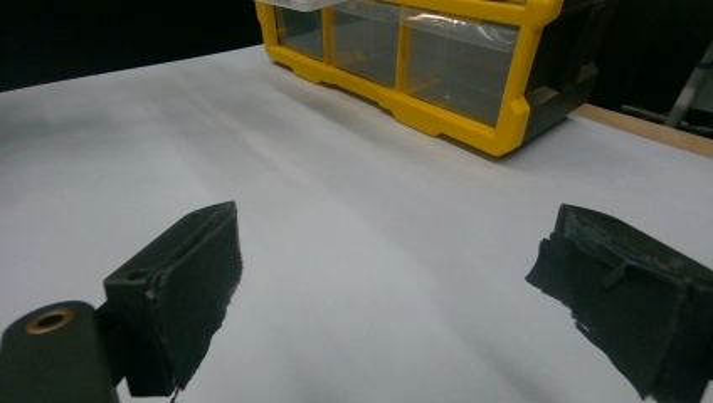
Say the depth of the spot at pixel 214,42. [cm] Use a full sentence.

From the lens, the spot at pixel 214,42 is about 81.1 centimetres away.

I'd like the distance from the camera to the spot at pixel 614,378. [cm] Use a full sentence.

The range from the camera to the spot at pixel 614,378 is 16.6 centimetres.

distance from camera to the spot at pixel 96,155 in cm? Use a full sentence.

The spot at pixel 96,155 is at a depth of 34.0 centimetres.

